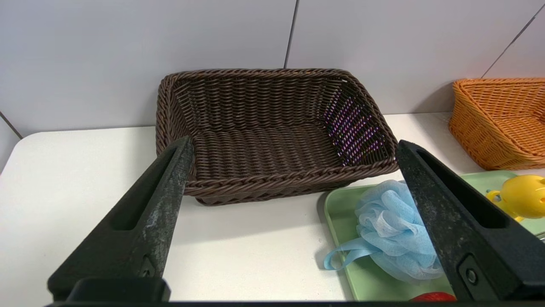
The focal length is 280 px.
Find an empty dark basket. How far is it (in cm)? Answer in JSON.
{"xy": [272, 137], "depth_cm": 45.7}
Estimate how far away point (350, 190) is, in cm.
40.7
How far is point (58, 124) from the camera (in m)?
0.412
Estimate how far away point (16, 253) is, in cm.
30.8
